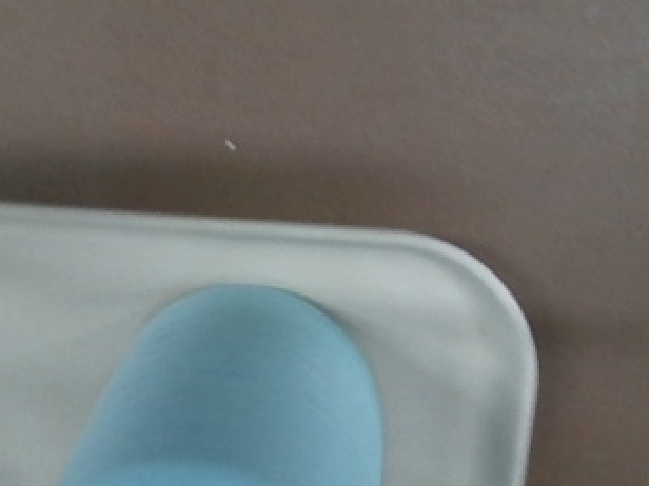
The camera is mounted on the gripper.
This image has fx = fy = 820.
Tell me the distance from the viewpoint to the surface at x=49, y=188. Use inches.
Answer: Roughly 7.9 inches from the viewpoint.
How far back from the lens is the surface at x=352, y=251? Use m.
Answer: About 0.199 metres.
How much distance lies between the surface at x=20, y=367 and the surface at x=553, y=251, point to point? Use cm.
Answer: Close to 13.7 centimetres.
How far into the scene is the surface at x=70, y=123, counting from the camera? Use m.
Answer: Depth: 0.199 metres.
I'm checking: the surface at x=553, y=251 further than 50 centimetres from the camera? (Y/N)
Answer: N
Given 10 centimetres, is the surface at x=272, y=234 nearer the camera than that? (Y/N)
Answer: N
